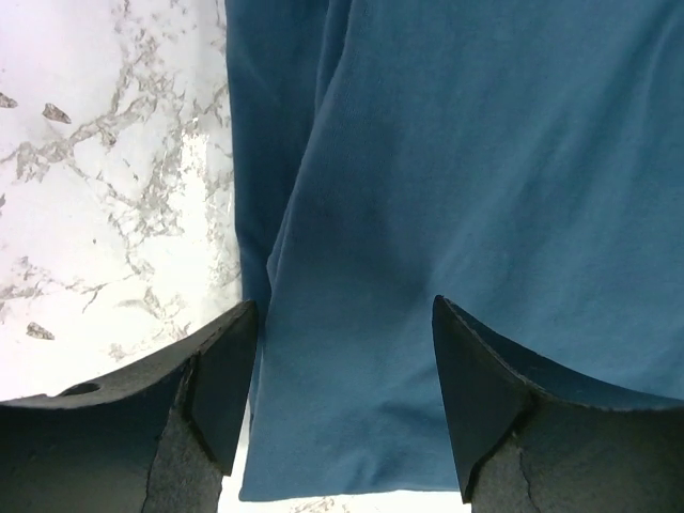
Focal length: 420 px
[request] Depth check: is pixel (x=304, y=366) in front of pixel (x=559, y=391) from the camera's point of view?
(1) Yes
(2) No
[reply] (2)
[request] Is it the case that pixel (x=561, y=108) is closer to the camera than pixel (x=545, y=372)?
(1) No
(2) Yes
[reply] (1)
[request] how far away is pixel (x=545, y=372) from pixel (x=559, y=391)
(1) 12 mm
(2) 26 mm
[reply] (1)
[request] Range to pixel (x=486, y=51)?
(1) 130 mm
(2) 56 mm
(3) 198 mm
(4) 86 mm
[reply] (1)
[request] Given 300 mm, is pixel (x=70, y=244) nearer the camera than that?
(1) No
(2) Yes
[reply] (2)
